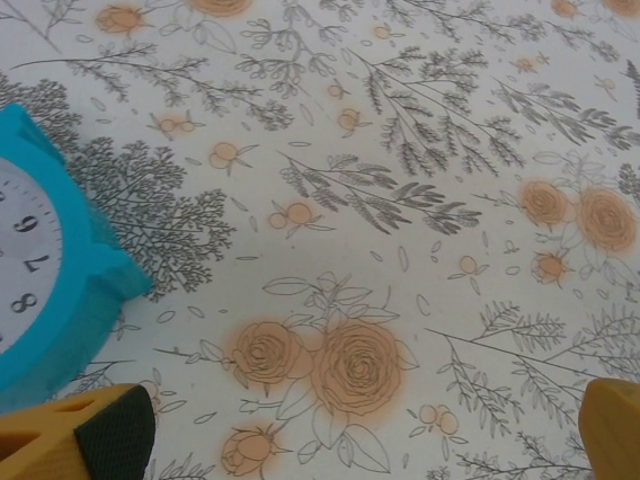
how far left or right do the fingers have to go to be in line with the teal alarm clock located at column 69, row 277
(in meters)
My estimate is 0.099 meters left.
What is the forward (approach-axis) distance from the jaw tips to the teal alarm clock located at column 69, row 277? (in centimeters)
5.7 centimeters ahead.
